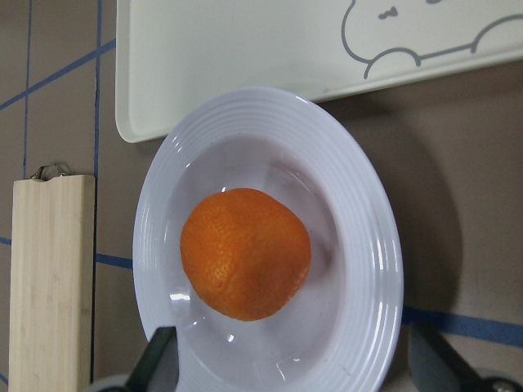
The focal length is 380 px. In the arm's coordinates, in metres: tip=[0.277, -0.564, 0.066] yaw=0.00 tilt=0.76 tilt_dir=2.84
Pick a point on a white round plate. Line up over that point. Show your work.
White round plate: pixel (267, 140)
Spot straight below the gripper: (345, 317)
Error right in the picture: about -0.045 m
Error up in the picture: about 0.100 m
Picture right, in the arm's axes = (cos(yaw), sin(yaw)) = (cos(0.00), sin(0.00)) = (1.000, 0.000)
Picture up, in the arm's axes = (-sin(yaw), cos(yaw)) = (0.000, 1.000)
Move = error right * picture right + error up * picture up = -0.045 * (1.000, 0.000) + 0.100 * (0.000, 1.000) = (-0.045, 0.100) m
New position = tip + move = (0.277, -0.564) + (-0.045, 0.100) = (0.232, -0.464) m
Distance to move = sqrt((-0.045)^2 + 0.100^2) = 0.110 m
Lined up before the move (within 0.02 m)? 0.110 >= 0.02, so no
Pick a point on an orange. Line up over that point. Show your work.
Orange: pixel (246, 245)
Spot straight below the gripper: (345, 317)
Error right in the picture: about -0.035 m
Error up in the picture: about 0.038 m
Picture right, in the arm's axes = (cos(yaw), sin(yaw)) = (cos(0.00), sin(0.00)) = (1.000, 0.000)
Picture up, in the arm's axes = (-sin(yaw), cos(yaw)) = (0.000, 1.000)
Move = error right * picture right + error up * picture up = -0.035 * (1.000, 0.000) + 0.038 * (0.000, 1.000) = (-0.035, 0.038) m
New position = tip + move = (0.277, -0.564) + (-0.035, 0.038) = (0.242, -0.526) m
Distance to move = sqrt((-0.035)^2 + 0.038^2) = 0.052 m
Lined up before the move (within 0.02 m)? 0.052 >= 0.02, so no
